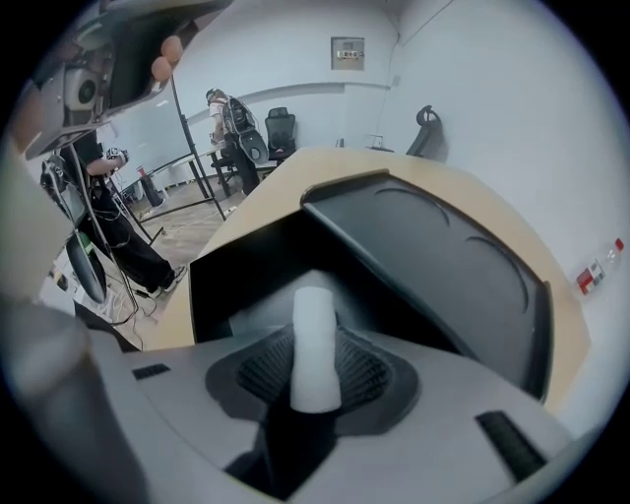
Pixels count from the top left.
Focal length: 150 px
camera-to-white cylinder at (315,336) distance	0.089 meters.
the surface at (415,206)-the surface at (401,130) closer to camera	The surface at (415,206).
camera-to-surface at (439,188) distance	0.357 meters.
straight-line distance the white cylinder at (315,336) to the surface at (415,206)	0.163 meters.
distance to the surface at (302,205) minus distance to the surface at (343,223)	0.024 meters.
the surface at (192,234) z distance from camera	1.577 meters.
